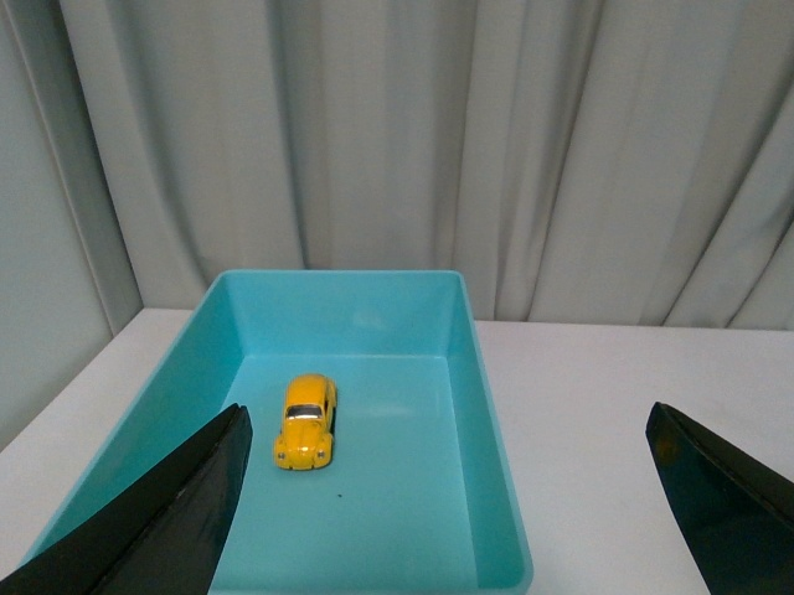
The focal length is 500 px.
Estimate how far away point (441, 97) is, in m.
0.45
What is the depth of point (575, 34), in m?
0.42
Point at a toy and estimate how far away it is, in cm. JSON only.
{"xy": [304, 443], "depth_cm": 38.0}
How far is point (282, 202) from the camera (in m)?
0.50
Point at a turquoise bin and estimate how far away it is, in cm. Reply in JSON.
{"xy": [412, 508], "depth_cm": 37.2}
